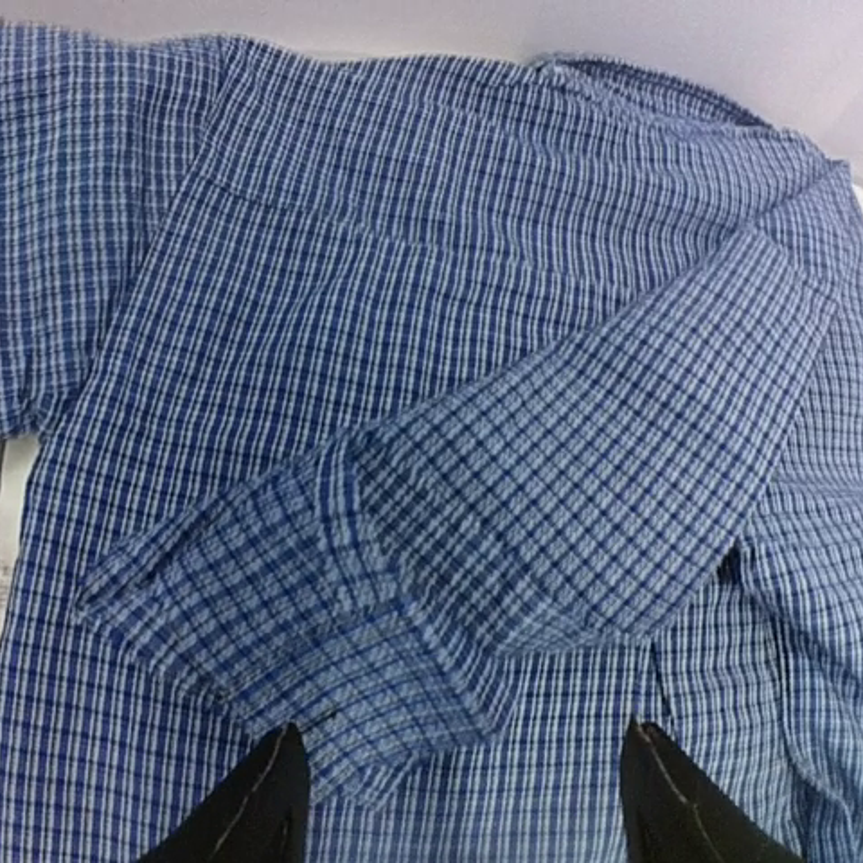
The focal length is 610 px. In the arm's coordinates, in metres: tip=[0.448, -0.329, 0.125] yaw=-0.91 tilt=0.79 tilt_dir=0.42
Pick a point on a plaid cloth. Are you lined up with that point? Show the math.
Plaid cloth: at (441, 382)
Going straight down, the gripper lands at: (403, 710)
Offset right in the image ≈ 0.018 m
Offset up in the image ≈ 0.121 m
Image right, in the arm's axes = (cos(yaw), sin(yaw)) = (cos(-0.91), sin(-0.91)) = (0.614, -0.790)
Image up, in the arm's axes = (-sin(yaw), cos(yaw)) = (0.790, 0.614)
Move = offset right * image right + offset up * image up = 0.018 * (0.614, -0.790) + 0.121 * (0.790, 0.614) = (0.107, 0.060) m
Target = tip + move = (0.448, -0.329) + (0.107, 0.060) = (0.555, -0.269) m
Distance to move = sqrt(0.107^2 + 0.060^2) = 0.123 m
Lined up (within 0.02 m)? 0.123 >= 0.02, so no
